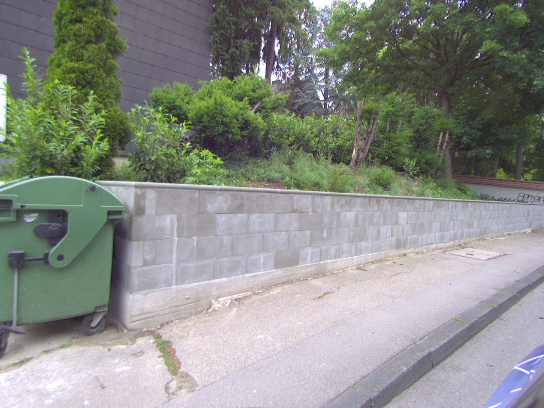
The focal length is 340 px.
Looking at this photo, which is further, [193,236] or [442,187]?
[442,187]

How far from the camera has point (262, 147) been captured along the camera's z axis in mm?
8740

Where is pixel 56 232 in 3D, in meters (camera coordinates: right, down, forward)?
(-1.79, 0.23, 2.71)

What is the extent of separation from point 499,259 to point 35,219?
8.44m

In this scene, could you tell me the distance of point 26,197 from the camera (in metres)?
2.56

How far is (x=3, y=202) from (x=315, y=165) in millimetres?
7468

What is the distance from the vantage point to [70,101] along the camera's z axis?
14.6 feet

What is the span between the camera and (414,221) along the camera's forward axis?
751 cm

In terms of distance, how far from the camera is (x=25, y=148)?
3737 millimetres

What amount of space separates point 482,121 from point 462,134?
0.97 m

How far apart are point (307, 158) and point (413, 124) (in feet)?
20.9

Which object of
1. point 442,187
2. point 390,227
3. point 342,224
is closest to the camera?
point 342,224

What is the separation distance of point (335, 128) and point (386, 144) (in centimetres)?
198

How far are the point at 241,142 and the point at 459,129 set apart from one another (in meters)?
11.6

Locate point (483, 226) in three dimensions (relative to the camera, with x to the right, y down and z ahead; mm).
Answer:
(6521, 675, 10820)

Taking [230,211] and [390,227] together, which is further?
[390,227]

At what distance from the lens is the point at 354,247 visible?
5940 millimetres

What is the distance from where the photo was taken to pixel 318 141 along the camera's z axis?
11.1 meters

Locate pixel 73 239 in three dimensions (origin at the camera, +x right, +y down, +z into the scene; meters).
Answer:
(-1.68, 0.29, 2.78)

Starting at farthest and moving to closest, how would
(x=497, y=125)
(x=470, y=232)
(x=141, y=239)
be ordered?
(x=497, y=125) > (x=470, y=232) > (x=141, y=239)

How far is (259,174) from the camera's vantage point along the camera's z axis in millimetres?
7027

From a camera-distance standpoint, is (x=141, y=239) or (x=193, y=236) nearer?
(x=141, y=239)

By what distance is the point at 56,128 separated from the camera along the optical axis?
13.7 ft
